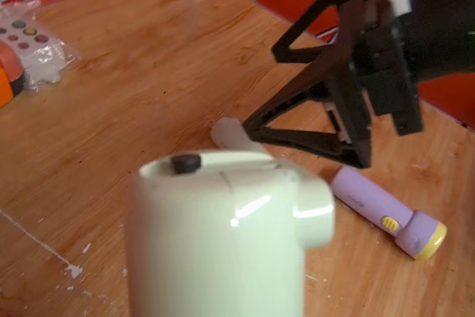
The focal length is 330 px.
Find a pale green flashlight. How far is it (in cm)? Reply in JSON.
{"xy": [217, 279], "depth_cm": 5.7}
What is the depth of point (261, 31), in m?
0.602
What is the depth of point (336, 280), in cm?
33.4
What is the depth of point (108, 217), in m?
0.326
